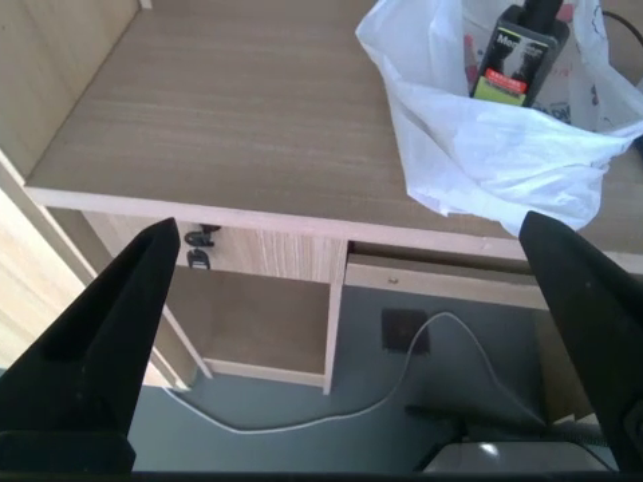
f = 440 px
the point at (281, 89) depth estimate: 46 centimetres
spatial distance the point at (503, 232) to the point at (70, 118): 42 centimetres
the point at (70, 118) distance from viewpoint: 42 centimetres
the point at (366, 453) distance from viewpoint: 83 centimetres
the point at (426, 415) camera range: 88 centimetres
the point at (503, 232) camera distance: 36 centimetres
estimated depth of the point at (253, 368): 83 centimetres
the point at (635, 323) depth (from camera): 8 centimetres
